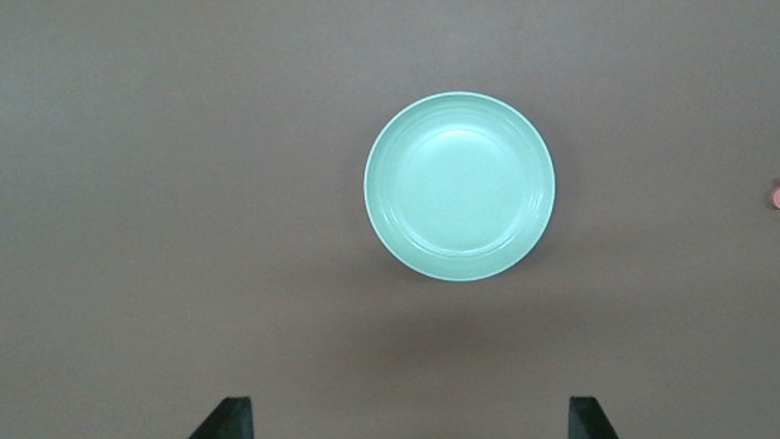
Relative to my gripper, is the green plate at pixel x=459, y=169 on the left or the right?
Right
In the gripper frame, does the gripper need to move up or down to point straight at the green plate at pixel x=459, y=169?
Up
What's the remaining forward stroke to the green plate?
0.416 m
